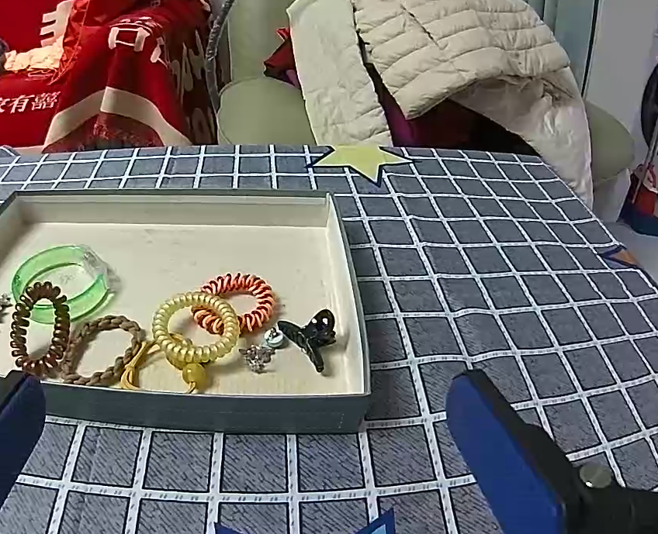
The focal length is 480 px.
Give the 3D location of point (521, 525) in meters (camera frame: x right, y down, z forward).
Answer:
(0.038, 0.048, 0.075)

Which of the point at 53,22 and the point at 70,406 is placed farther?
the point at 53,22

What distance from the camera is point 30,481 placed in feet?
0.648

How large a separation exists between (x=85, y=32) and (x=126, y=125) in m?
0.328

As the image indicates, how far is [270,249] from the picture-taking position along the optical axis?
384 millimetres

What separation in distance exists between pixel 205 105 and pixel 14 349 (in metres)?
1.064

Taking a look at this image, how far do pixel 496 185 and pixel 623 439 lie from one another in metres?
0.334

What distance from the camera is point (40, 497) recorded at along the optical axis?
0.631ft

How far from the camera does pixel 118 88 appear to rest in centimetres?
87.9

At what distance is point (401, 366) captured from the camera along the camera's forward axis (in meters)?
0.298

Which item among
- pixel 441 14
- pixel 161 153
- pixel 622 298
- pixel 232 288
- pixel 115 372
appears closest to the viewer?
pixel 115 372

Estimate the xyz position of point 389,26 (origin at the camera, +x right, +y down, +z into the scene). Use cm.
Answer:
(11.4, -39.2, 71.6)

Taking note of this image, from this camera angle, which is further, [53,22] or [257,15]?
[53,22]

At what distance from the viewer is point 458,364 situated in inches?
11.85

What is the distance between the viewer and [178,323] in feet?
0.995

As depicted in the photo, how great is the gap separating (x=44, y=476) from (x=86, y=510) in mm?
33

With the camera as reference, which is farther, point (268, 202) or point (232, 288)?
point (268, 202)

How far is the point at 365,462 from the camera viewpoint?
241 mm

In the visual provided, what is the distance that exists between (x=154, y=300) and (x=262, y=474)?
152 millimetres

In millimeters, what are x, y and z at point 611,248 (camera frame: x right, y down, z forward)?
(299, -15, 439)

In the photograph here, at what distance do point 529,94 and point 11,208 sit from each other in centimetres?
83.1

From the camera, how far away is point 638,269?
0.413 m

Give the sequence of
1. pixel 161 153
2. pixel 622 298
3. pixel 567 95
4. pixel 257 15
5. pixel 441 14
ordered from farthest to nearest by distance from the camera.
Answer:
pixel 257 15 → pixel 567 95 → pixel 441 14 → pixel 161 153 → pixel 622 298
